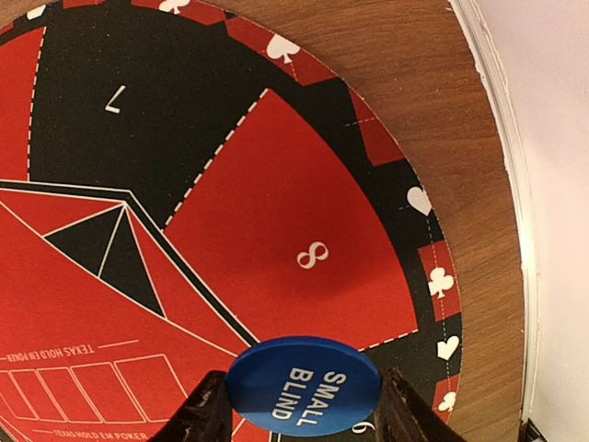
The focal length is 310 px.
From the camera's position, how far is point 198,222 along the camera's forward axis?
13.1 cm

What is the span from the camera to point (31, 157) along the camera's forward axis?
12.1 cm

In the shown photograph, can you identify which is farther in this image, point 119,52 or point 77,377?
point 77,377

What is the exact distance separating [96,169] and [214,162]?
60 millimetres

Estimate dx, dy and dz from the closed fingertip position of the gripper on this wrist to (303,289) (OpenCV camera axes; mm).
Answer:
(0, -23, 45)

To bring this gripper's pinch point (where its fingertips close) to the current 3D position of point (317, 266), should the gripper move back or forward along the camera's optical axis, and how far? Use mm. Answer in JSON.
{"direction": "forward", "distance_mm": 44}

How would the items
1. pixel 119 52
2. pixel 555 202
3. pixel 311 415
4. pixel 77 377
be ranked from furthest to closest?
pixel 555 202 > pixel 77 377 > pixel 119 52 > pixel 311 415

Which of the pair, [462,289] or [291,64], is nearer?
[291,64]

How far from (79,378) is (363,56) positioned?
9.22 inches

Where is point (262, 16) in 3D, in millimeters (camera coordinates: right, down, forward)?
(-16, -92, 121)

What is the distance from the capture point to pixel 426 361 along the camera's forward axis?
5.76 inches

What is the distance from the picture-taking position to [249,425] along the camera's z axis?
14.7 cm

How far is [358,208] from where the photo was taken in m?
0.133

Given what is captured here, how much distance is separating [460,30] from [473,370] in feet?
0.626

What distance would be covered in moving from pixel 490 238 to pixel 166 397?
194 millimetres

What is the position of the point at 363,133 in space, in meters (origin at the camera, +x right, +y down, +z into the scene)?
(0.027, -0.036, 0.128)

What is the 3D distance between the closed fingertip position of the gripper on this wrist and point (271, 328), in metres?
0.049

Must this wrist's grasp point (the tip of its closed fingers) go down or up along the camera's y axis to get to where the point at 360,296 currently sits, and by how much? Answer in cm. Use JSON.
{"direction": "up", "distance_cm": 1.9}

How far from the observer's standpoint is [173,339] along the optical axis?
138mm

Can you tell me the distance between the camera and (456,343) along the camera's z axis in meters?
0.146

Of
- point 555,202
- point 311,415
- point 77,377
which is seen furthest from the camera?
point 555,202

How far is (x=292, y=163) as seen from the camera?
129mm

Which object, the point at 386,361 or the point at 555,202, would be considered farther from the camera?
the point at 555,202

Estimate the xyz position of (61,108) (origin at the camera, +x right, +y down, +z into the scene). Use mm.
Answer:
(-120, -56, 119)

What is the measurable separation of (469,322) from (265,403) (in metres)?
0.121

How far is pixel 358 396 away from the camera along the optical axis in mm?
83

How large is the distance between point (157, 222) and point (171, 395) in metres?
0.096
